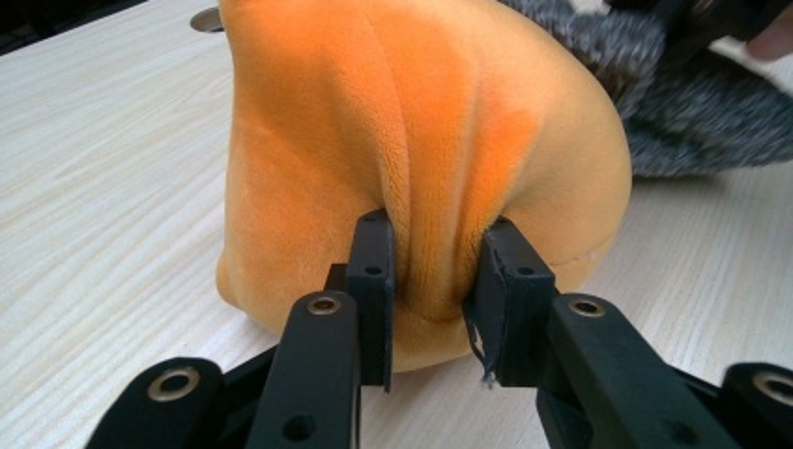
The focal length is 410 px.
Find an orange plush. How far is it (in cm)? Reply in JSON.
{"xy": [419, 111], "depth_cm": 10.3}
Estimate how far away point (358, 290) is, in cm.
7.5
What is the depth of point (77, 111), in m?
0.259
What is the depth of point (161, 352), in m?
0.157
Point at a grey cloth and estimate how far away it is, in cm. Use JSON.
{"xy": [706, 115], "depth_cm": 15.7}
